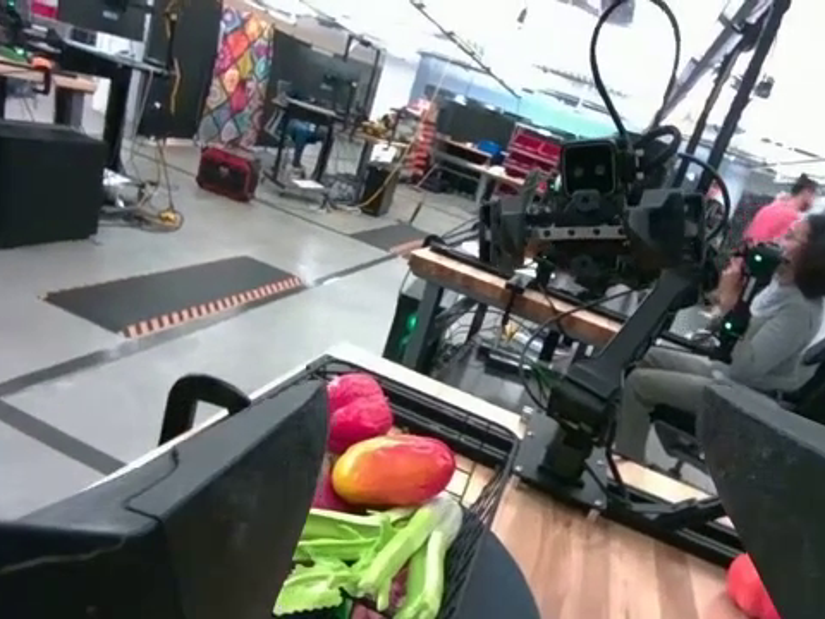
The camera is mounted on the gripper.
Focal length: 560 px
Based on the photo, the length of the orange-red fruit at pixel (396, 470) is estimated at 105mm.
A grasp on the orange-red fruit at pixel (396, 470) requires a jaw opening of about 60mm.
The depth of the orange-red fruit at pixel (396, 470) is 472mm.
